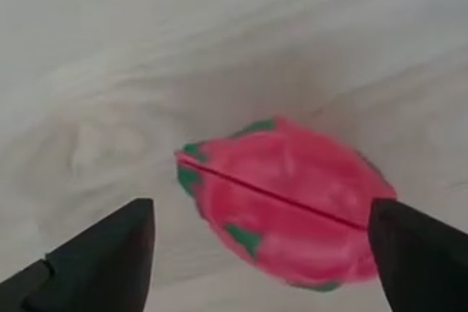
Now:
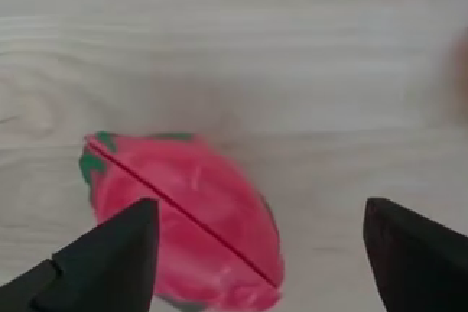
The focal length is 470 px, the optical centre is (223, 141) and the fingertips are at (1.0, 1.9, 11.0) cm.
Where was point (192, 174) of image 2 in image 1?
[283, 159]
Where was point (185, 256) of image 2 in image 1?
[303, 241]
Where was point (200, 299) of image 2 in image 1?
[332, 276]
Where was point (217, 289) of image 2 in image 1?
[347, 263]
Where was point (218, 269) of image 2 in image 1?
[342, 244]
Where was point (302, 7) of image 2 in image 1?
out of view
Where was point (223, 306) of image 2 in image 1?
[356, 277]
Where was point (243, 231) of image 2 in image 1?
[350, 201]
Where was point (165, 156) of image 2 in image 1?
[252, 150]
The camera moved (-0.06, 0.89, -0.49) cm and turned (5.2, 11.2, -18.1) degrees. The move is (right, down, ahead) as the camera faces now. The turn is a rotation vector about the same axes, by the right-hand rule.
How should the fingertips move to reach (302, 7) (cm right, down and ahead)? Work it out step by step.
In image 1: out of view, so can't triangulate
Depth by eye ≈ 17.0 cm
Right of the camera = (x − centre x) × depth ÷ focal length = (302 − 223) × 17.0 ÷ 470 = 2.9 cm
Down from the camera = (y − centre y) × depth ÷ focal length = (7 − 141) × 17.0 ÷ 470 = -4.8 cm
From the fingertips = (right, down, depth) − fingertips = (2.9, -4.8, 17.0) − (1.0, 1.9, 11.0) = (1.9, -6.7, 6.0) cm
Between the fingers? no
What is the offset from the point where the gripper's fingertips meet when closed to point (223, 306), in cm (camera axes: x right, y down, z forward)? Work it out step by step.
In image 1: (356, 277)
Lens distortion: small
Without the rotation = (356, 277) rotated by (-5.2, -11.2, 18.1) degrees = (210, 341)
Disparity in y = 341 − 306 = 35 px
Pixels from centre = 341 − 141 = 200 px
Depth = (focal length × move down − pixels from centre × move ahead) ÷ disparity = (470 × 0.89 − 200 × (-0.49)) ÷ 35 = (418.3 − (-98)) ÷ 35 = 516.3 ÷ 35 = 14.8 cm
Right of the camera = (x − centre x) × depth ÷ focal length = (223 − 223) × 14.8 ÷ 470 = 0.0 cm
Down from the camera = (y − centre y) × depth ÷ focal length = (306 − 141) × 14.8 ÷ 470 = 5.2 cm
From the fingertips = (right, down, depth) − fingertips = (0.0, 5.2, 14.8) − (1.0, 1.9, 11.0) = (-1.0, 3.3, 3.8) cm
Between the fingers? no
